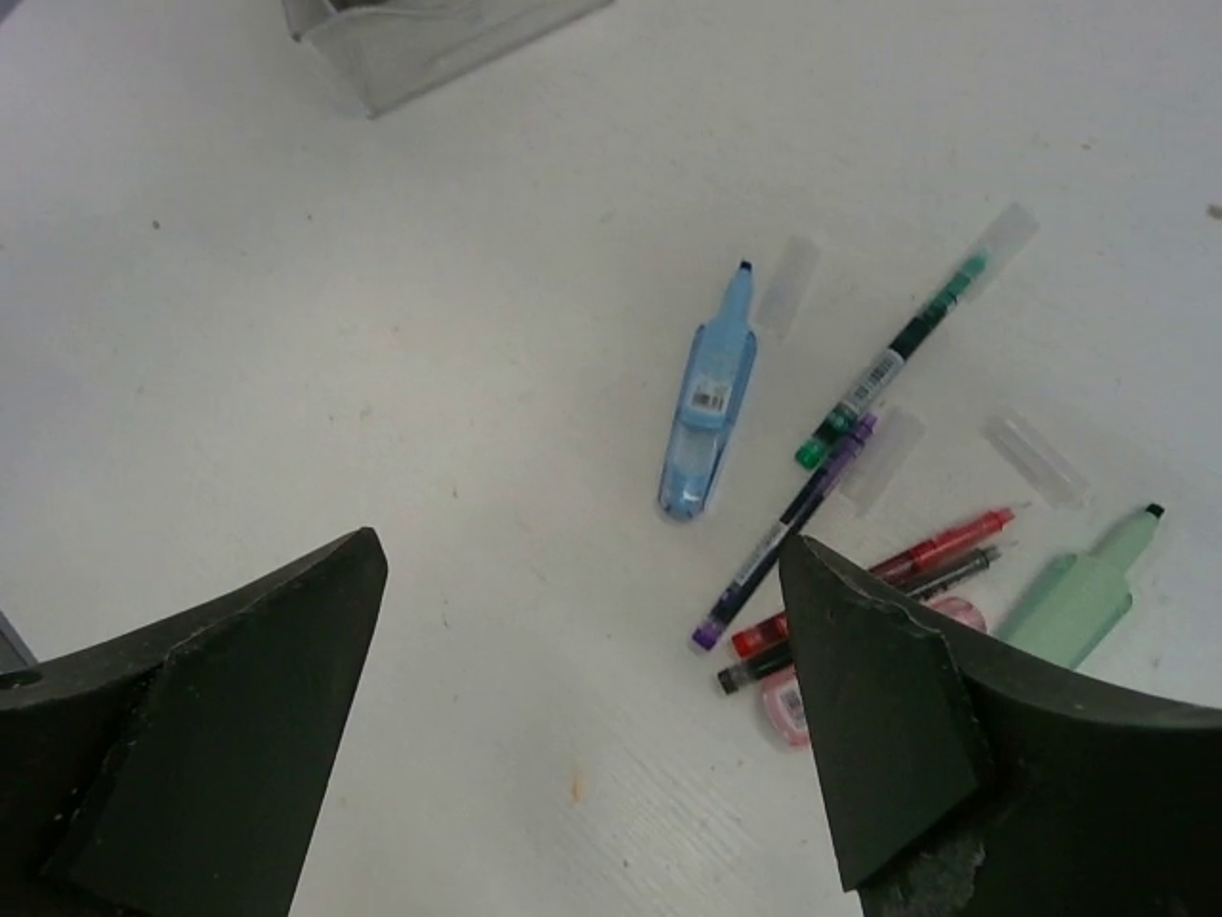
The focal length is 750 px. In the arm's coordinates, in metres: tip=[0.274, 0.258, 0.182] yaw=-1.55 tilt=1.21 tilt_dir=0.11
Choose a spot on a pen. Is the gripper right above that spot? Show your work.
Pen: pixel (816, 488)
Spot straight below the gripper: (693, 632)
Gap right in the image ≈ 0.051 m
Gap up in the image ≈ 0.055 m
Image right, in the arm's axes = (cos(yaw), sin(yaw)) = (cos(-1.55), sin(-1.55)) = (0.021, -1.000)
Image up, in the arm's axes = (-sin(yaw), cos(yaw)) = (1.000, 0.021)
Move = gap right * image right + gap up * image up = 0.051 * (0.021, -1.000) + 0.055 * (1.000, 0.021) = (0.056, -0.050) m
Target = tip + move = (0.274, 0.258) + (0.056, -0.050) = (0.330, 0.208) m
Length of the move = sqrt(0.056^2 + (-0.050)^2) = 0.075 m
Lined up (within 0.02 m)? 0.075 >= 0.02, so no
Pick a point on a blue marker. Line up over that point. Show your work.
Blue marker: pixel (718, 362)
Spot straight below the gripper: (693, 632)
Gap right in the image ≈ 0.015 m
Gap up in the image ≈ 0.110 m
Image right, in the arm's axes = (cos(yaw), sin(yaw)) = (cos(-1.55), sin(-1.55)) = (0.021, -1.000)
Image up, in the arm's axes = (-sin(yaw), cos(yaw)) = (1.000, 0.021)
Move = gap right * image right + gap up * image up = 0.015 * (0.021, -1.000) + 0.110 * (1.000, 0.021) = (0.110, -0.013) m
Target = tip + move = (0.274, 0.258) + (0.110, -0.013) = (0.384, 0.245) m
Length of the move = sqrt(0.110^2 + (-0.013)^2) = 0.111 m
Lined up already (within 0.02 m)? 0.111 >= 0.02, so no
